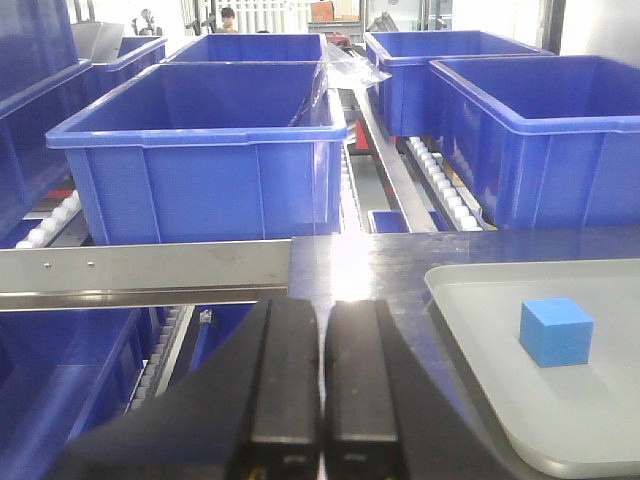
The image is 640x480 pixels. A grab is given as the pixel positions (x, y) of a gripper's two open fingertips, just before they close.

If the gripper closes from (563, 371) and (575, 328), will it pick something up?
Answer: Yes

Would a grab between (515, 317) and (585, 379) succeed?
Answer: Yes

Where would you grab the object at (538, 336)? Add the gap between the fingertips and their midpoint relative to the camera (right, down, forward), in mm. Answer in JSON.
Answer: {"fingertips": [[509, 337], [596, 351]], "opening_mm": 57, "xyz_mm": [177, 92, 365]}

